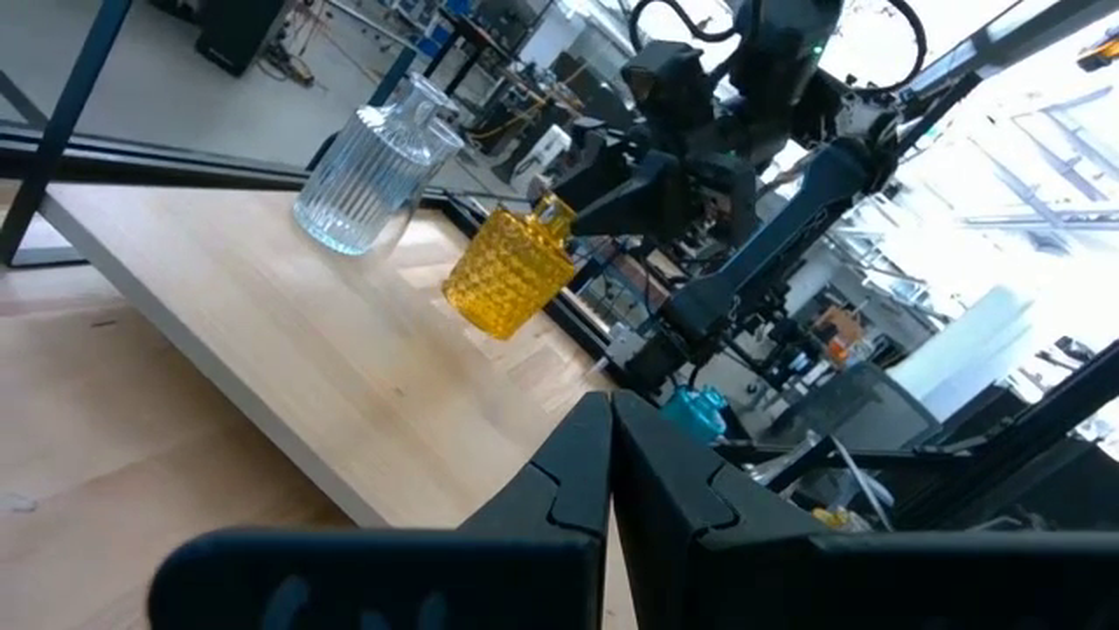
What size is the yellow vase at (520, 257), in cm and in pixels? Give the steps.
Physical span: about 10.6 cm
Edge pixels: (463, 315), (569, 208)
Span in pixels = sqrt((569 - 463)^2 + (315 - 208)^2) = 151 px
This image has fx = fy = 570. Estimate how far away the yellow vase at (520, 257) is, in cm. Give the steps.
Distance from the camera = focal length * physical span / span in pixels = 570 * 10.6 / 151 = 40.0 cm
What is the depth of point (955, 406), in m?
3.503
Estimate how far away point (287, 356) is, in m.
0.282
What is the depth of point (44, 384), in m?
0.236
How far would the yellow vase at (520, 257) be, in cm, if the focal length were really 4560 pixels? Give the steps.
Distance from the camera = focal length * physical span / span in pixels = 4560 * 10.6 / 151 = 320.1 cm
